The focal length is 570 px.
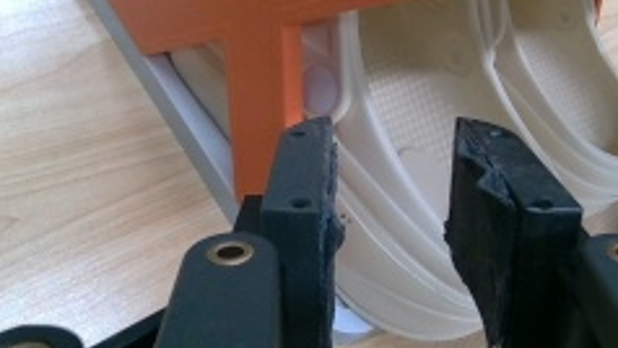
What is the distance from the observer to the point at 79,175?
0.675 feet

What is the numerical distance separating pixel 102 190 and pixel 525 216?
16.7cm

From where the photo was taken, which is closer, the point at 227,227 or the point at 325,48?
the point at 325,48

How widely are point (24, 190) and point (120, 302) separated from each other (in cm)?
5.1

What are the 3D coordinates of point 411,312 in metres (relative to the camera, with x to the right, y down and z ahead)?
(0.035, 0.047, 0.189)

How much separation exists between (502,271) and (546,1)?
10.15 inches

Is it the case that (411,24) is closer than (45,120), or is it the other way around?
(45,120)

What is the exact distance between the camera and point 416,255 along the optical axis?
17.8 cm

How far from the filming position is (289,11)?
0.156m

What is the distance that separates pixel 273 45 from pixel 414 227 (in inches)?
2.77

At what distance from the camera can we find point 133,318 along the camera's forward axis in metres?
0.188

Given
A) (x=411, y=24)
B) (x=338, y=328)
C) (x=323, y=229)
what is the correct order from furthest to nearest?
(x=411, y=24) → (x=338, y=328) → (x=323, y=229)

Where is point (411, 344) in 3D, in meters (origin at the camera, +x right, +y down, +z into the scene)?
(0.041, 0.067, 0.223)

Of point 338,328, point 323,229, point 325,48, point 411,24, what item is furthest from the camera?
point 411,24

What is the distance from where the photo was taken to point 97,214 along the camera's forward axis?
0.201 metres

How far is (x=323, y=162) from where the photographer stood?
0.093 metres

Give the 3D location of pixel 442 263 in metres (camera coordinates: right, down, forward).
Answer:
(0.042, 0.028, 0.175)

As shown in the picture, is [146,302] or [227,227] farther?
[227,227]

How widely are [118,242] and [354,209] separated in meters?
0.083

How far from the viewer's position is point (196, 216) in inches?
8.49

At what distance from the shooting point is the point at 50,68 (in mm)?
224

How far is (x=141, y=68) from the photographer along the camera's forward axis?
0.768ft
